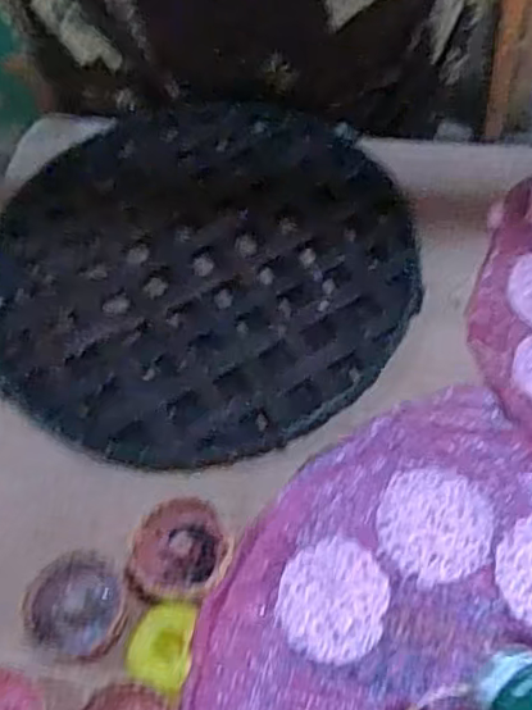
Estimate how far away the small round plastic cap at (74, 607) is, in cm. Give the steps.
Edges: (77, 550), (77, 662)
Actual size ≈ 7.1 cm
Size in pixels = 662 - 550 = 112 px
Focal length ≈ 770 px
Depth = focal length * actual size / size in pixels = 770 * 7.1 / 112 = 48.8 cm
